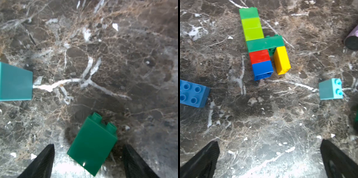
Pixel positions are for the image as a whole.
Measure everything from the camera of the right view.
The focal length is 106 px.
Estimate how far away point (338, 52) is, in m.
0.236
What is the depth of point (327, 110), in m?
0.207
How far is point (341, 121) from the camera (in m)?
0.208
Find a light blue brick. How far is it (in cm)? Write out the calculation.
Pixel: (330, 90)
Edges: (319, 90), (341, 88)
Span in the image = √((341 - 319)² + (90 - 88)²) = 22 px
Real span ≈ 3.9 cm
Depth = focal length · real span / span in the image = 106 · 3.9 / 22 = 18.8 cm
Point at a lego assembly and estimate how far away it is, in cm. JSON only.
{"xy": [263, 44], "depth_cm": 17.7}
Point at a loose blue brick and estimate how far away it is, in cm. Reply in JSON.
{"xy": [182, 91], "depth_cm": 15.8}
